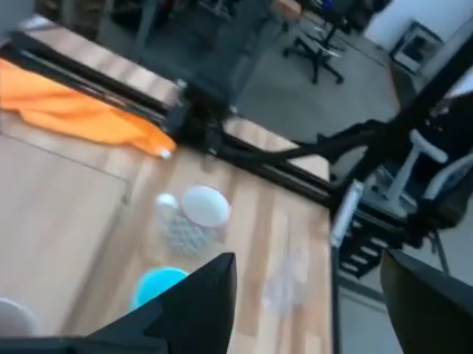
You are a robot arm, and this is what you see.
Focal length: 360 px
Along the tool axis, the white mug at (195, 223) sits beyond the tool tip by 39 centimetres.
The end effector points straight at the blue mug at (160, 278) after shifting 16 centimetres left and 20 centimetres down.
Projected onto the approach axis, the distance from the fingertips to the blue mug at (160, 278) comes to 31 centimetres.
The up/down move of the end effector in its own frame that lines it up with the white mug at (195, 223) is 15 centimetres down.
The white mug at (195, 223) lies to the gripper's left.
